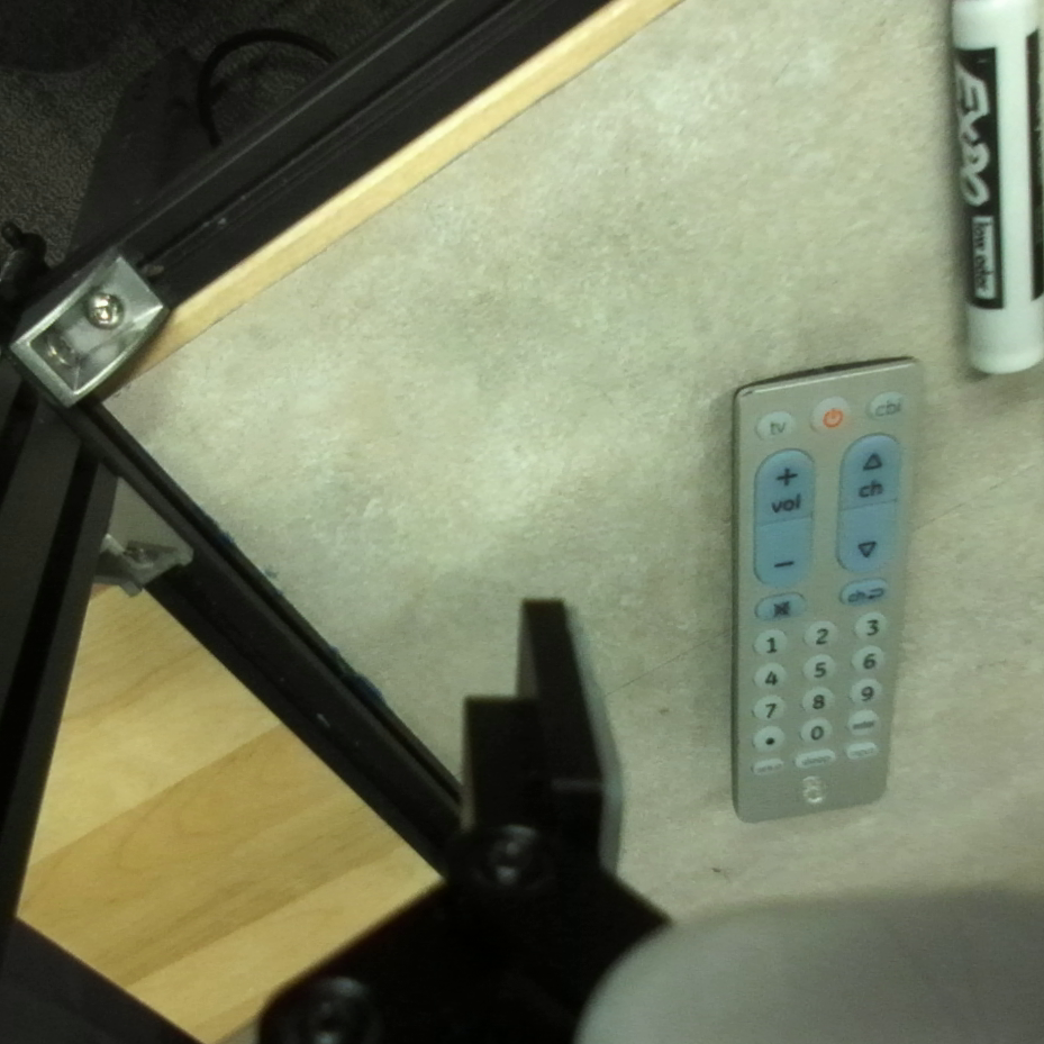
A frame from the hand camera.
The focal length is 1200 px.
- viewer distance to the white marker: 26.5 centimeters.
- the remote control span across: 4.8 centimeters.
